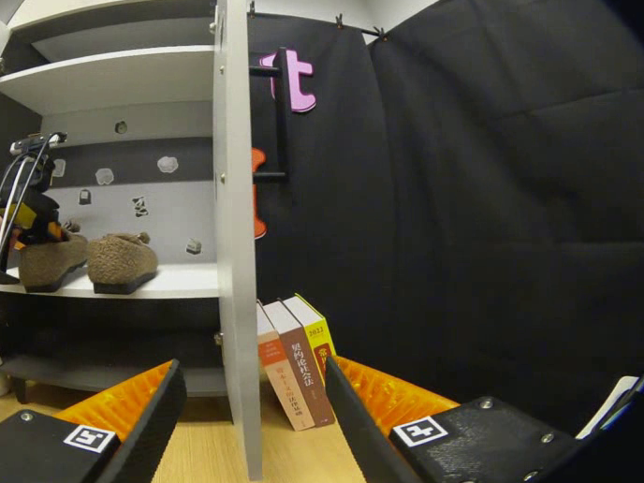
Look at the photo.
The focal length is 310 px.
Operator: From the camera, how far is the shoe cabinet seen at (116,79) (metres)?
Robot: 0.419 metres, roughly.
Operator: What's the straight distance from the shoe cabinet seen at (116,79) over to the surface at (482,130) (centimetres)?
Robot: The distance is about 94.8 centimetres.
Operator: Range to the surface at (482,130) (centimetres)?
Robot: That's 73.1 centimetres.
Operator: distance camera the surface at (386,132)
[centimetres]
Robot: That's 97.6 centimetres.
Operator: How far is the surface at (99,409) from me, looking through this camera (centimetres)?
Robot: Maybe 7.6 centimetres.
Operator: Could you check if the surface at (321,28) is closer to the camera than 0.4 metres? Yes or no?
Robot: no
